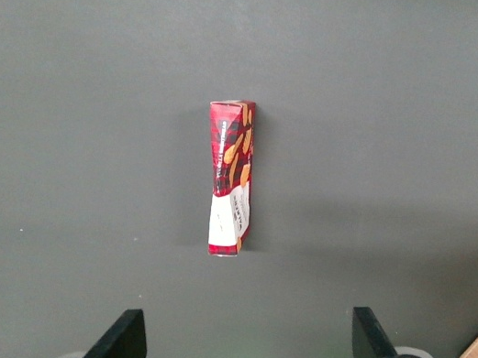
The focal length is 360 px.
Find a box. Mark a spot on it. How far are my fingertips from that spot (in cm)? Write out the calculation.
Where the fingertips would meet: pixel (245, 311), depth ≈ 16.3 cm
Box: pixel (231, 115), depth ≈ 44.6 cm
Forward = object depth − fingertip depth = 44.6 − 16.3 = 28.3 cm
Right of the fingertips ≈ -3.9 cm
Down from the fingertips ≈ -15.6 cm
Total distance = √(forward² + right² + down²) = √(28.3² + (-3.9)² + (-15.6)²) = 32.5 cm
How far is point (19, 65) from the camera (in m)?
0.559
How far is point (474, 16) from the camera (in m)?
0.490
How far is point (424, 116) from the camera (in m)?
0.529
